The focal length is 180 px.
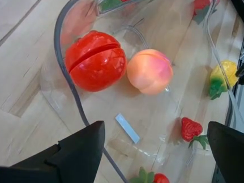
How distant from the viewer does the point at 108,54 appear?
0.159m

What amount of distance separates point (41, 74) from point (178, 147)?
21.1 centimetres

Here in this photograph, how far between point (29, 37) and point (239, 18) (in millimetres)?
484

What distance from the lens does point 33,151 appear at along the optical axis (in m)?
0.169

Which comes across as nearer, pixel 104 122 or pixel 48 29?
pixel 48 29

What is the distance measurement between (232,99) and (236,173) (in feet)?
1.166

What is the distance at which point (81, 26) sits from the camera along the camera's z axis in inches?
8.08

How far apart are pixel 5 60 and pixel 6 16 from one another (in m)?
0.038

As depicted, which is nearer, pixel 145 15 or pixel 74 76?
pixel 74 76

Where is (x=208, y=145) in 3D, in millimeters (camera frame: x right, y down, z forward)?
(156, 97, 314)

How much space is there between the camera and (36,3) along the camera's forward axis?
18.3 cm

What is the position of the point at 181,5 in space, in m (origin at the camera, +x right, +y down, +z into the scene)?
(0.102, -0.148, 0.308)

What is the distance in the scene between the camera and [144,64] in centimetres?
19.6

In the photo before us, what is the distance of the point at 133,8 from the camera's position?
0.814 ft

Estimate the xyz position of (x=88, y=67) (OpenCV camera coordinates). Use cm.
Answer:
(-2.7, -2.0, 15.3)

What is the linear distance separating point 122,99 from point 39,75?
0.303 ft

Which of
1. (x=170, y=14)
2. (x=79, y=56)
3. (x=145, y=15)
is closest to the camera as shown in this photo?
(x=79, y=56)

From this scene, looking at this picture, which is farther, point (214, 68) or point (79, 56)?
point (214, 68)

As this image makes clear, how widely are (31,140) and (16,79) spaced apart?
55 mm

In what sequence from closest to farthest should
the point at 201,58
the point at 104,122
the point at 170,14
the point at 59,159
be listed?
the point at 59,159 → the point at 104,122 → the point at 170,14 → the point at 201,58

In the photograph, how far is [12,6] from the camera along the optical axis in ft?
0.564

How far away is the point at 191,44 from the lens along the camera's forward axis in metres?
0.313

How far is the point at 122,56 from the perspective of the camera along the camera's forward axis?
0.168 meters
